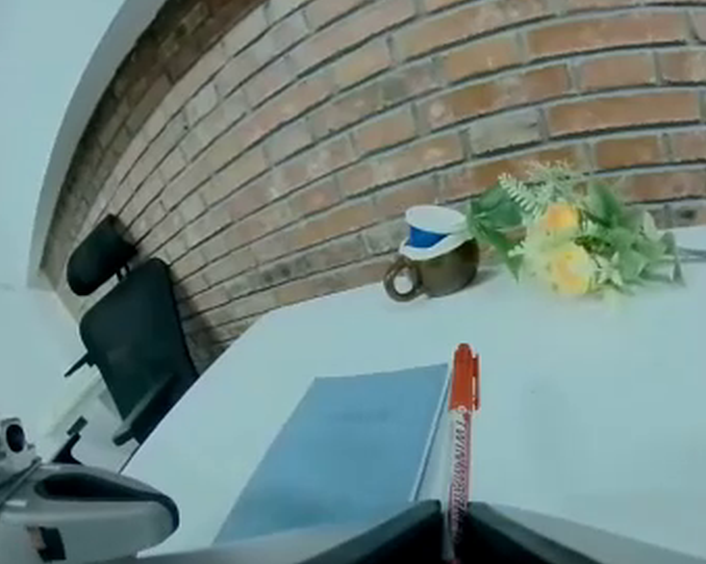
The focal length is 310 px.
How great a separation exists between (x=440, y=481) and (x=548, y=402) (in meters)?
0.089

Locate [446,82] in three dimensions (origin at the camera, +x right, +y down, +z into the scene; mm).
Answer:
(122, -311, 450)

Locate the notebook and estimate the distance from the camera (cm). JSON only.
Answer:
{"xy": [334, 444], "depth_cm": 22.7}

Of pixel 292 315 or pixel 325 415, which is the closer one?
pixel 325 415

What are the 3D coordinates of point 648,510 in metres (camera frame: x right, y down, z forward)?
(0.128, 0.101, 0.075)

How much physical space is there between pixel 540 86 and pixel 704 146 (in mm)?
266

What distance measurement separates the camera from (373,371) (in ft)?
0.988

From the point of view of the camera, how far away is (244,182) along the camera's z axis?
72.5 cm

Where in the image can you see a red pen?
(459,452)

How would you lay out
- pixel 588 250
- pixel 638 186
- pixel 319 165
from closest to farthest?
1. pixel 588 250
2. pixel 638 186
3. pixel 319 165

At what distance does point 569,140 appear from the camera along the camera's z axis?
391 millimetres

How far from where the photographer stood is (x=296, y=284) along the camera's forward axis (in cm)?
79.0

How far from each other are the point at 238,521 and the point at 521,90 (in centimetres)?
59.9

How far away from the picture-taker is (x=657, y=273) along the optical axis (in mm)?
211

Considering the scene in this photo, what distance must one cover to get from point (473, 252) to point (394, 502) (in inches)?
11.47

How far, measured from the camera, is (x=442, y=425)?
19.2cm

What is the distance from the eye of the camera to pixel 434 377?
23.9 cm

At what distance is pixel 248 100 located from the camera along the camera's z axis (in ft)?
2.071

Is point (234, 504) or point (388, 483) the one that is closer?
point (388, 483)
